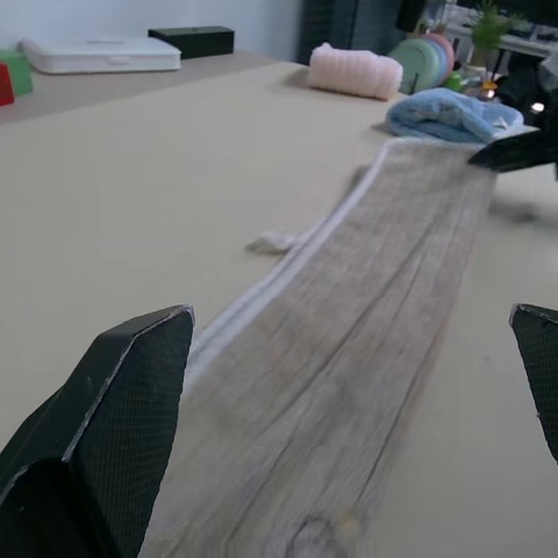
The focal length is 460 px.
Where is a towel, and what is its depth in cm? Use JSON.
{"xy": [445, 115], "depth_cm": 54.1}
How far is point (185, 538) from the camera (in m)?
0.145
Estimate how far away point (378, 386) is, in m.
0.217
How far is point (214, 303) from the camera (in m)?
0.250
